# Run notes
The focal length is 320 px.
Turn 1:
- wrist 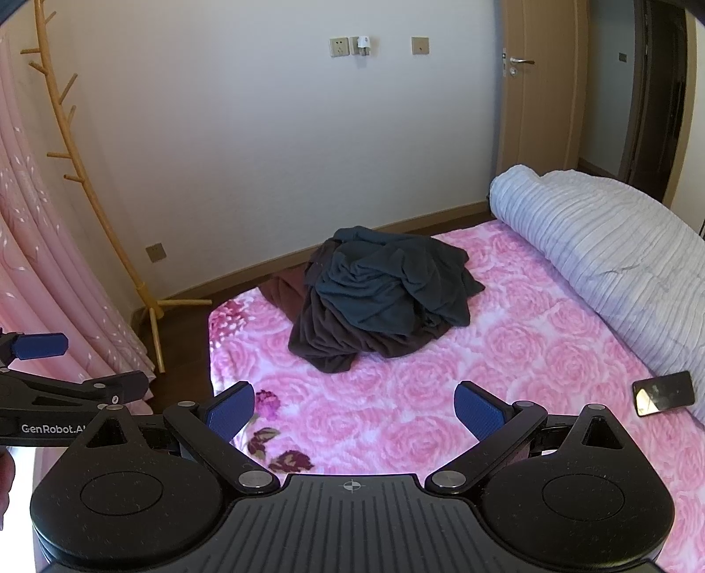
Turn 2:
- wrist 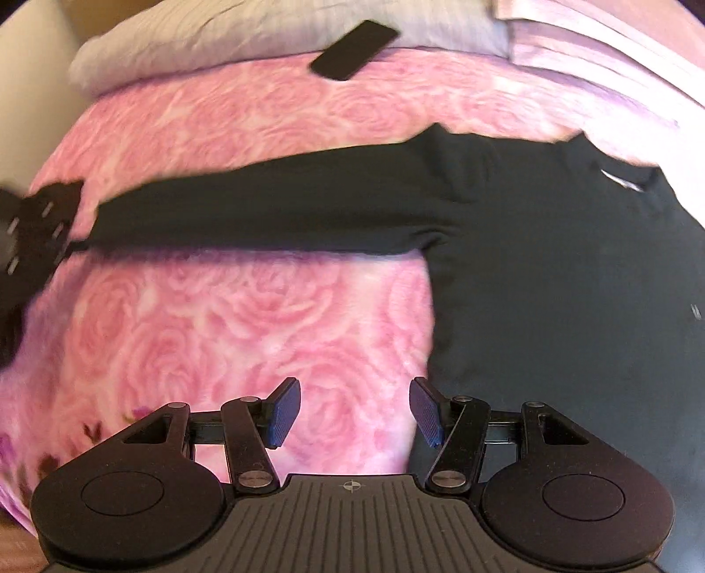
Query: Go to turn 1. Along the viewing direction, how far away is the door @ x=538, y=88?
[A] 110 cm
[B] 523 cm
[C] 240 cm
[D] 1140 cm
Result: A
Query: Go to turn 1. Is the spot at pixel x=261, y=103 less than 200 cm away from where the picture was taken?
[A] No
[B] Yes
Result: B
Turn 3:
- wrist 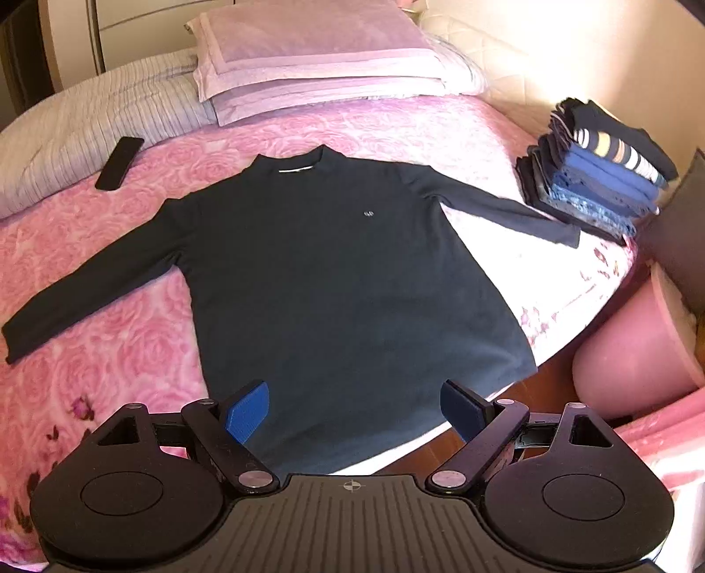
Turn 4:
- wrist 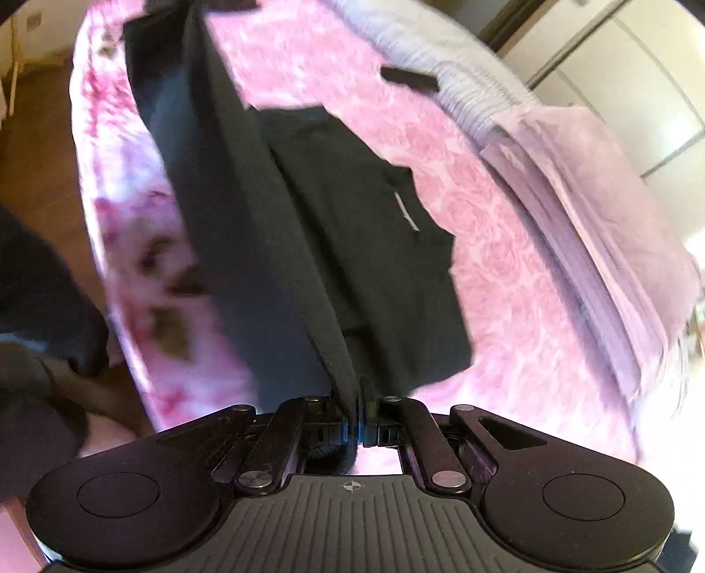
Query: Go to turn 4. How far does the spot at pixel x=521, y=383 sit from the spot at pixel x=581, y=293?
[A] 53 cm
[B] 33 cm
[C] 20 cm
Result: B
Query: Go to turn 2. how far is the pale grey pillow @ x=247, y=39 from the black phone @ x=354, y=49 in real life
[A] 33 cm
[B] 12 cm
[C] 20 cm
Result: C
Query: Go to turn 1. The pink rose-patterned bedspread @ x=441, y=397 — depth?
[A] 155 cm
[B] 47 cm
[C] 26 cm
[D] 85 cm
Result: B
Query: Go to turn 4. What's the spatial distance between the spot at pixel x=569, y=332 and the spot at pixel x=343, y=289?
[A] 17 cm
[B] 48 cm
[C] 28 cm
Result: B
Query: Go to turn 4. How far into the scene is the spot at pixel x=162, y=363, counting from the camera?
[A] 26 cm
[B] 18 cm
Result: A
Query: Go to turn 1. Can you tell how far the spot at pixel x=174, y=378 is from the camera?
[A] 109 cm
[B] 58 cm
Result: A
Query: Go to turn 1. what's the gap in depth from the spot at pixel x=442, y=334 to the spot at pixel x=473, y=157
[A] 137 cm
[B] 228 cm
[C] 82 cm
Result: C
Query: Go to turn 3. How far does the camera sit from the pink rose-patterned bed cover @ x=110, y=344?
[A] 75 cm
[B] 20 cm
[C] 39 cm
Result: C
